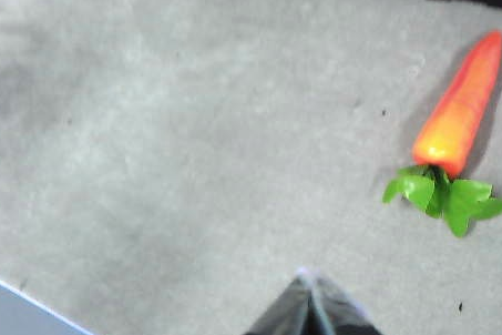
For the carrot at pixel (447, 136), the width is 3 centimeters.
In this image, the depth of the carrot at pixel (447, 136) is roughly 35 centimeters.
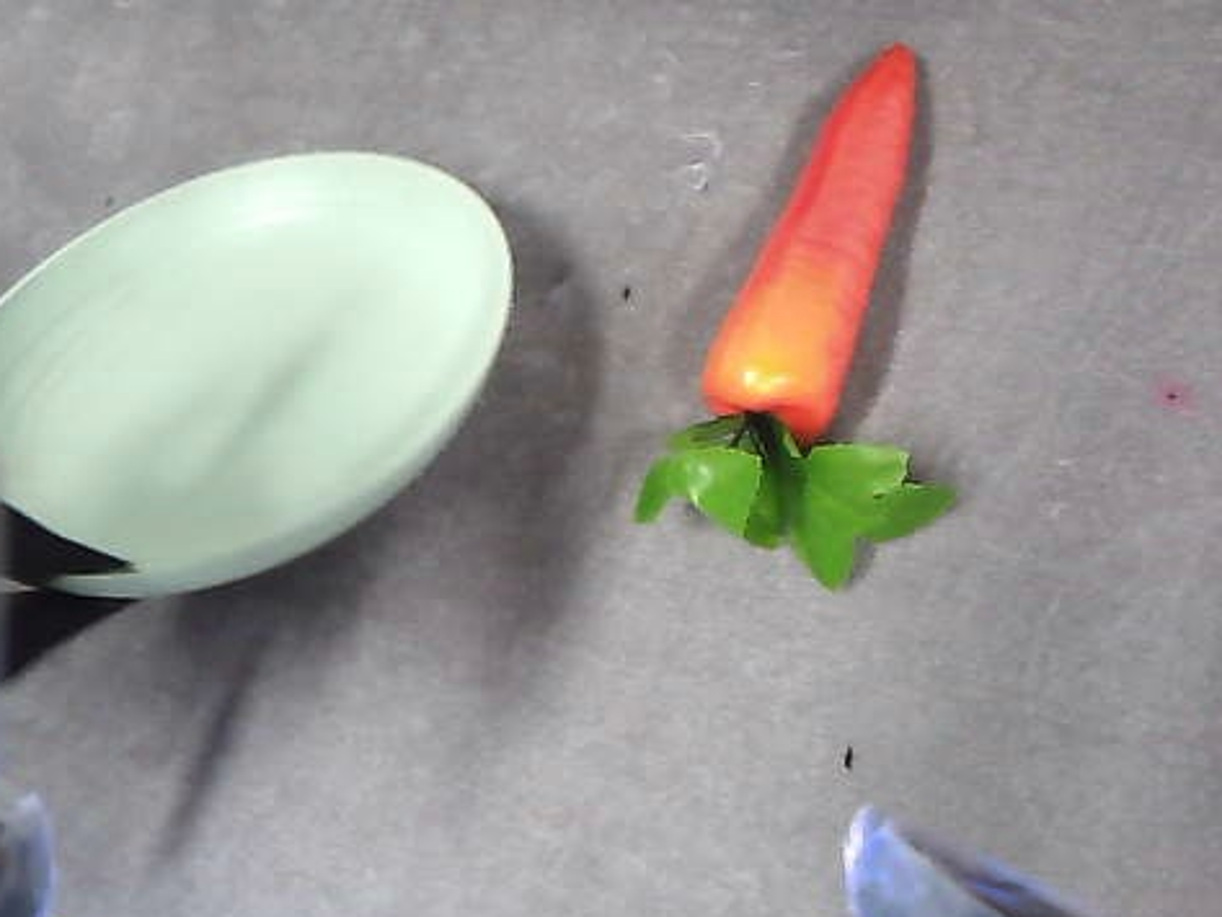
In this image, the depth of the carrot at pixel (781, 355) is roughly 32 centimeters.
